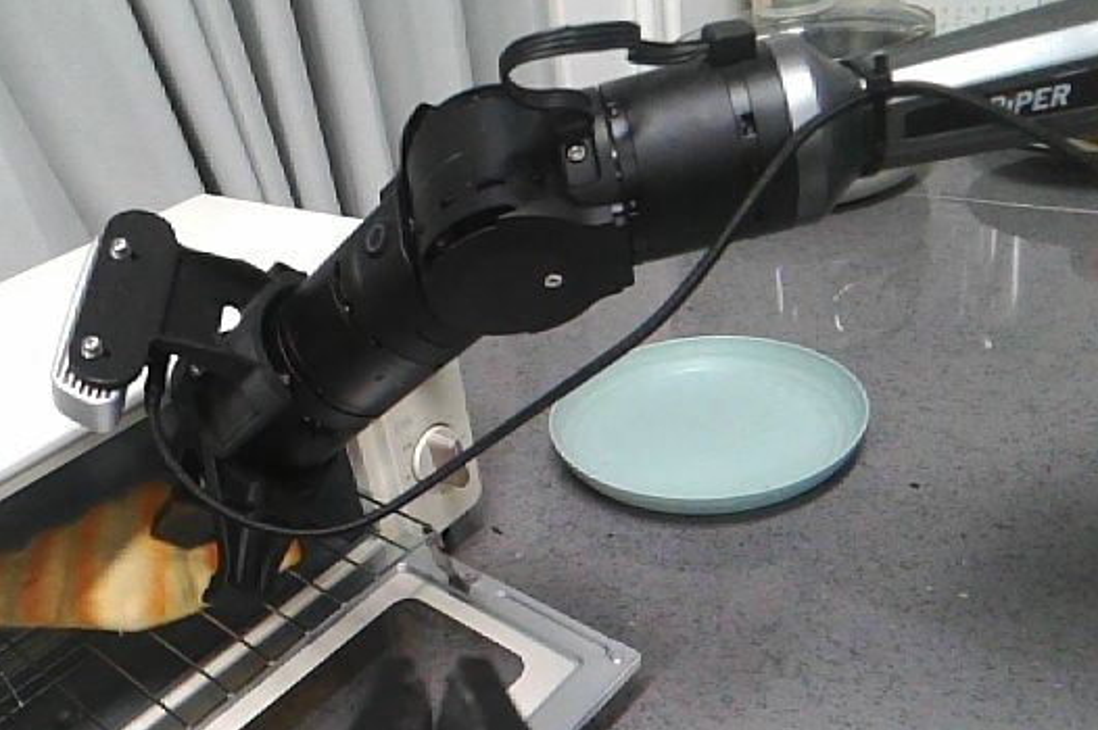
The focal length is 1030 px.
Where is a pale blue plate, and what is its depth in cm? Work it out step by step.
Pixel: (704, 424)
Endpoints: (550, 425), (865, 425)
Apparent span = 865 − 550 = 315 px
True span ≈ 19.5 cm
Depth = focal length × true span ÷ apparent span = 1030 × 19.5 ÷ 315 = 63.8 cm
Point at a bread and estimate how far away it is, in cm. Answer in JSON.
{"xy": [94, 570], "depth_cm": 47.2}
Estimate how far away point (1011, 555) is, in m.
0.54
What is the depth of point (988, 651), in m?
0.49
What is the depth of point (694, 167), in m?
0.28
